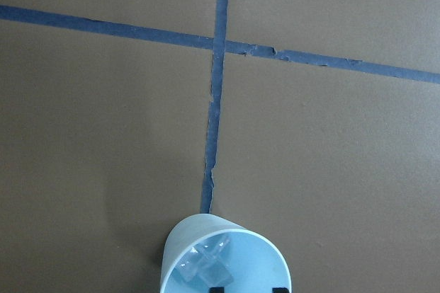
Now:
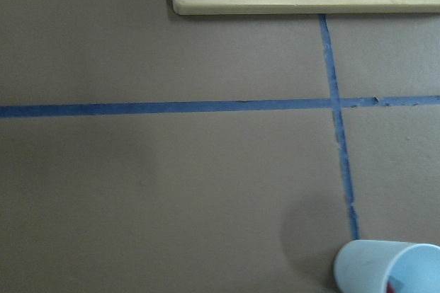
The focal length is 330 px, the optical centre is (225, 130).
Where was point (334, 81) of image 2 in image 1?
[224, 17]
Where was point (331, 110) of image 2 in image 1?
[211, 52]
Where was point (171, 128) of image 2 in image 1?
out of view
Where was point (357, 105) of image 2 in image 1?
[247, 53]
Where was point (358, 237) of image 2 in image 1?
[209, 210]
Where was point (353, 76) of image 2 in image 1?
[249, 16]
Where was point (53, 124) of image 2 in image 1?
out of view
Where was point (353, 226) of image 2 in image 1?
[207, 197]
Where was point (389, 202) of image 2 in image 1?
[260, 174]
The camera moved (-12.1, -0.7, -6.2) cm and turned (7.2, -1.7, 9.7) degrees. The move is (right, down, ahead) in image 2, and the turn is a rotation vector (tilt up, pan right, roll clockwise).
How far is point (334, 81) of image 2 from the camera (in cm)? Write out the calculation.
In image 1: (224, 17)
Lens distortion: small
Without the rotation = (224, 17) rotated by (-7.2, 1.7, -9.7) degrees = (219, 62)
Disparity in x = 219 - 334 = -115 px
Pixels from centre = 219 - 225 = -6 px
Depth = (focal length * move right - pixels from centre * move ahead) / disparity = (330 * (-12.1) - (-6) * (-6.2)) / (-115) = (-3993 - 37.2) / (-115) = -4030.2 / (-115) = 35.0 cm
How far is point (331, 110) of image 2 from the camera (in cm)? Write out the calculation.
In image 1: (211, 52)
Lens distortion: small
Without the rotation = (211, 52) rotated by (-7.2, 1.7, -9.7) degrees = (212, 97)
Disparity in x = 212 - 331 = -119 px
Pixels from centre = 212 - 225 = -13 px
Depth = (focal length * move right - pixels from centre * move ahead) / disparity = (330 * (-12.1) - (-13) * (-6.2)) / (-119) = (-3993 - 80.6) / (-119) = -4073.6 / (-119) = 34.2 cm
